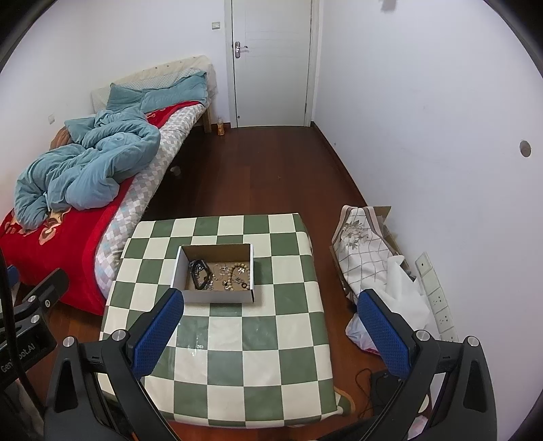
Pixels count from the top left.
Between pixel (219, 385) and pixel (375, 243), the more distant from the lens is pixel (375, 243).
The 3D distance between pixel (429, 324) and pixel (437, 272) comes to 0.229 metres.
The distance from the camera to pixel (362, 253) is 0.823 metres.
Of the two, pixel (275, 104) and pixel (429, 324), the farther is pixel (275, 104).
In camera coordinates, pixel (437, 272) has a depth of 0.624 metres.
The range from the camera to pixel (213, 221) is 0.636 metres.
